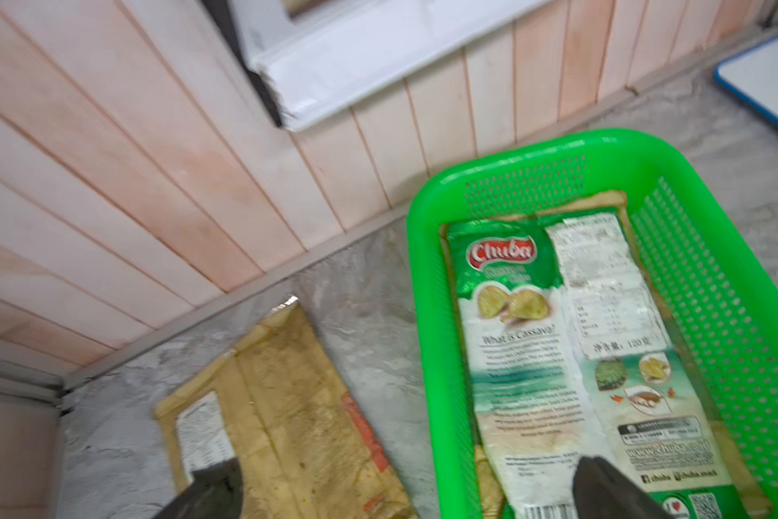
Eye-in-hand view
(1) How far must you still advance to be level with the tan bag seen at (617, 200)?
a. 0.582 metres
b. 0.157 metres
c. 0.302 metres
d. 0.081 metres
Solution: c
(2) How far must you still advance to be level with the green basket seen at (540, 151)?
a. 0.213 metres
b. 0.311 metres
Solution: b
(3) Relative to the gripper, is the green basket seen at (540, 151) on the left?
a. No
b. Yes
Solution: a
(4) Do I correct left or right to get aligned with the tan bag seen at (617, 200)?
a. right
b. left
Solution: a
